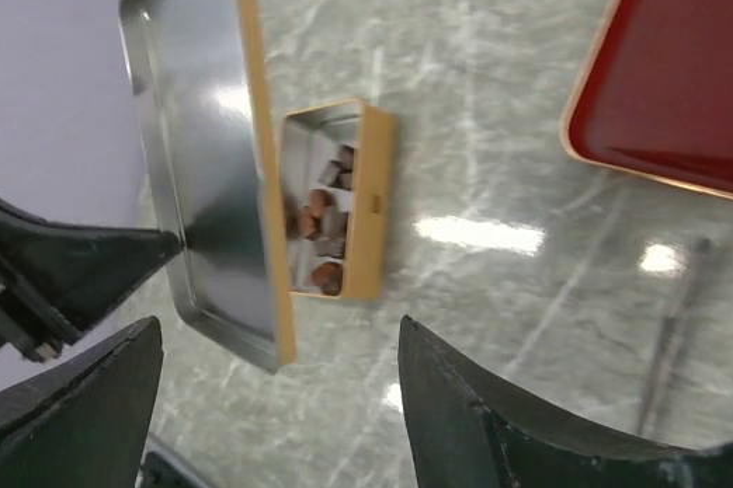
Would a gripper entering from the right border of the photo reach the lid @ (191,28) sooner than one entering from the left border? no
Could the gripper sweep through the whole right half of the photo and hit the lid? no
